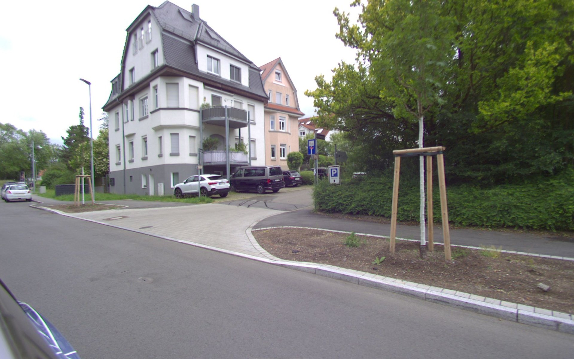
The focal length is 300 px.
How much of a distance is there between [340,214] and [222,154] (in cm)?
1437

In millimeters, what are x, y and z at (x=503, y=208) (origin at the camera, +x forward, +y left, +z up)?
(7464, -5524, -719)

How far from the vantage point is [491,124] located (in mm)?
8675

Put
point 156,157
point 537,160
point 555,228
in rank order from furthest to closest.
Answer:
point 156,157 → point 537,160 → point 555,228

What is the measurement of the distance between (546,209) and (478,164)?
1.90 m

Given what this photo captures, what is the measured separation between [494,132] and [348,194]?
4577 mm

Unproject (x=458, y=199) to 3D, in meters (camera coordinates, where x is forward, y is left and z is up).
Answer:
(8.18, -4.83, -0.55)

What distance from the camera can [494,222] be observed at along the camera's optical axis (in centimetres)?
749

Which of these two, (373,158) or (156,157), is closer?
(373,158)

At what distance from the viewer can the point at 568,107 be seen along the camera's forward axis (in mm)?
8398

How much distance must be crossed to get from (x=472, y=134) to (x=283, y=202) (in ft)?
32.4

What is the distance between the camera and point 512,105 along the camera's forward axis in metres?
6.58

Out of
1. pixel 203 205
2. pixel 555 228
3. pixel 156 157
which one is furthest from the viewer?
pixel 156 157

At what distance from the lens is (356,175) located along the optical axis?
12126 mm

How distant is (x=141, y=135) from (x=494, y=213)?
999 inches

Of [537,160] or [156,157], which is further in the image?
[156,157]

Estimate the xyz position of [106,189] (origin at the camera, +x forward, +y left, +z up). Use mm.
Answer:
(32746, 19329, -1179)

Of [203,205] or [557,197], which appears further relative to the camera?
[203,205]

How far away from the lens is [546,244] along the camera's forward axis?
5.59 meters

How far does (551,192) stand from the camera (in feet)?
24.5

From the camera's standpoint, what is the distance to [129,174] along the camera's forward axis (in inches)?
1083

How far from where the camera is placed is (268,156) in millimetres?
35702

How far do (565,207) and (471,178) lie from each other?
259cm
